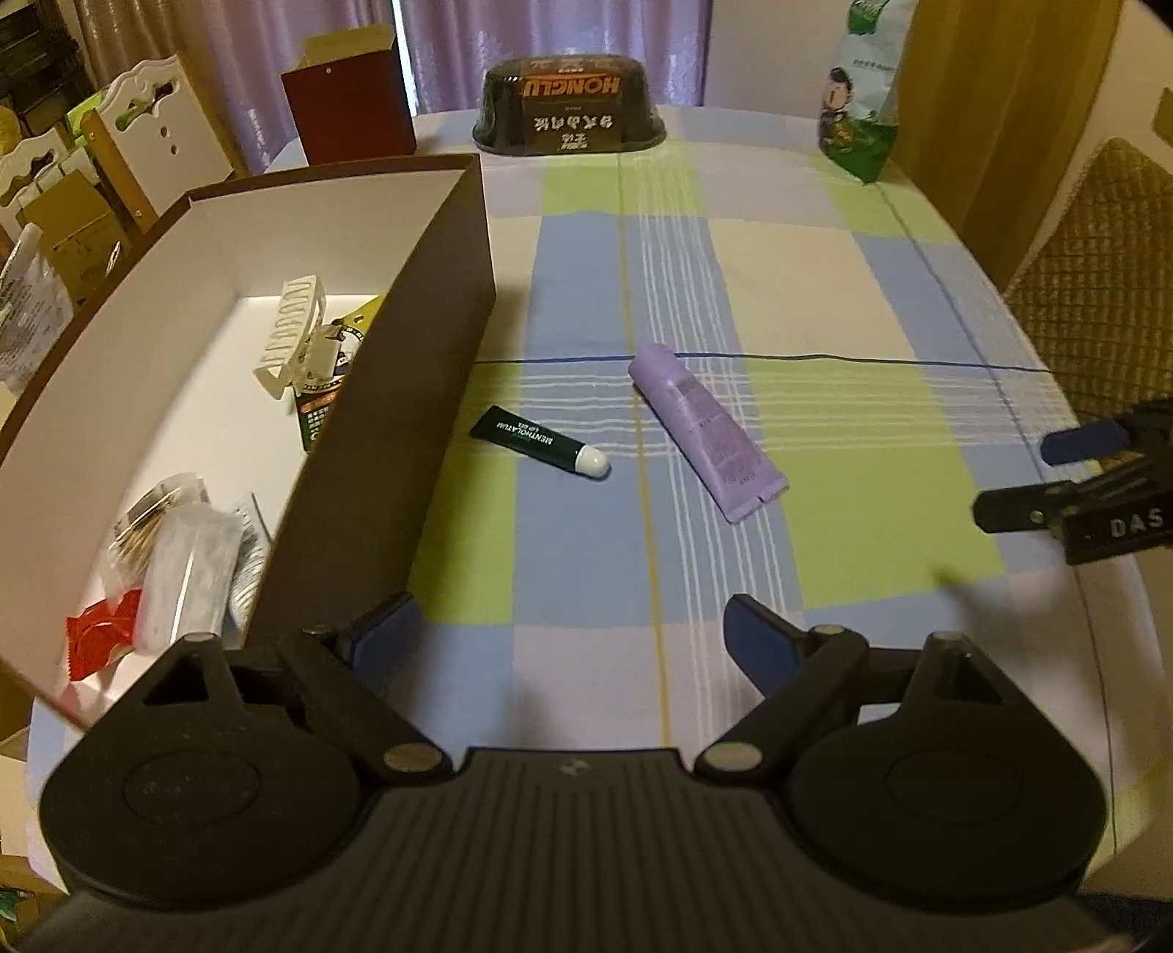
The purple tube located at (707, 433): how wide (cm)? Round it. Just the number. 3
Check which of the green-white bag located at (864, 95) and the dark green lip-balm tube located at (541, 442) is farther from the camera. green-white bag
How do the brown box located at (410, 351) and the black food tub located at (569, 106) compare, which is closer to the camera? brown box
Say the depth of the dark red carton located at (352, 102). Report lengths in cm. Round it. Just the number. 41
